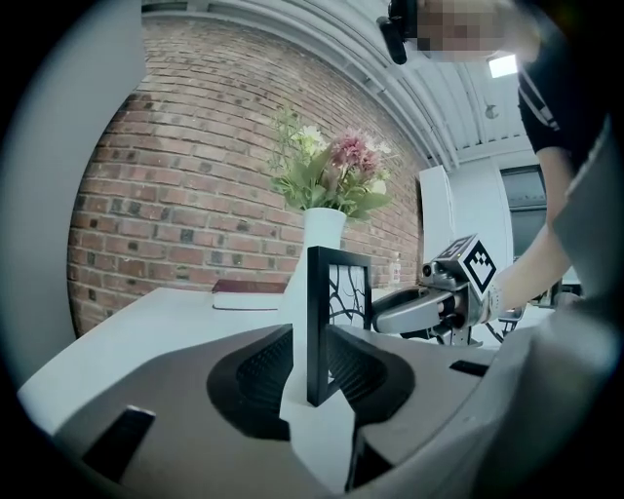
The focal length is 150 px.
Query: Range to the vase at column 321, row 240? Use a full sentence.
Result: The vase at column 321, row 240 is at a depth of 17.6 centimeters.
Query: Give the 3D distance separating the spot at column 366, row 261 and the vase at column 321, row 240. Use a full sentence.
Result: Measured point to point, the spot at column 366, row 261 and the vase at column 321, row 240 are 6.6 centimeters apart.
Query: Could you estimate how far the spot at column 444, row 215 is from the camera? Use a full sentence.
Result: Seen from the camera, the spot at column 444, row 215 lies at a depth of 108.6 centimeters.
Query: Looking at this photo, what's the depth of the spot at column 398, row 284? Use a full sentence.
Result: The distance between the camera and the spot at column 398, row 284 comes out to 78.2 centimeters.
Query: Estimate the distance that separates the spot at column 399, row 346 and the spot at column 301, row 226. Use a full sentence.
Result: The distance separating the spot at column 399, row 346 and the spot at column 301, row 226 is roughly 56.1 centimeters.
